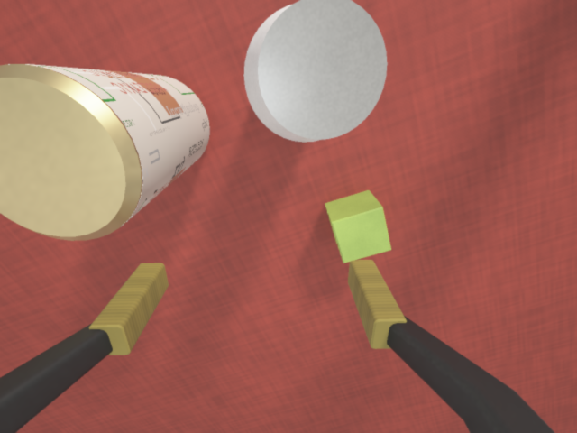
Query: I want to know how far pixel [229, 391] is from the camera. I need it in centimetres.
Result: It's roughly 34.1 centimetres from the lens.
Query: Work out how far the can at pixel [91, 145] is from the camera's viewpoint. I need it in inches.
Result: That's 4.0 inches.
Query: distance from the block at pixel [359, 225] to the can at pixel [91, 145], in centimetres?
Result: roughly 16.7 centimetres
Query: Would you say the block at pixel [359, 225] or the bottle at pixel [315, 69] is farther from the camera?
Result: The block is further away.
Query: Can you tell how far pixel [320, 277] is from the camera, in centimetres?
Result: The depth is 27.5 centimetres.
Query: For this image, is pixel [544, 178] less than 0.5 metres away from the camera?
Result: yes
